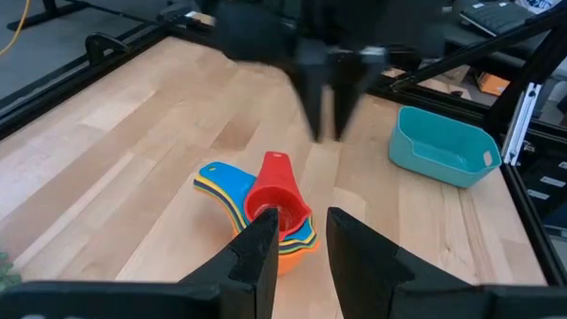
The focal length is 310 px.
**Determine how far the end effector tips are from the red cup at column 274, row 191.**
0.208 metres

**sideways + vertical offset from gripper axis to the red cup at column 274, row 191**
0.008 metres to the left / 0.078 metres down

